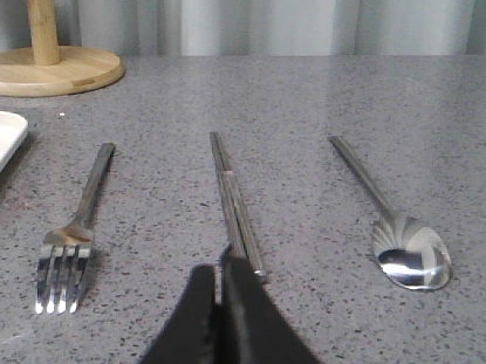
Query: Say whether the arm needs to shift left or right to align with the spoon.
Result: right
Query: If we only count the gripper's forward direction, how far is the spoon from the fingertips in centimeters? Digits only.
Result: 15.8
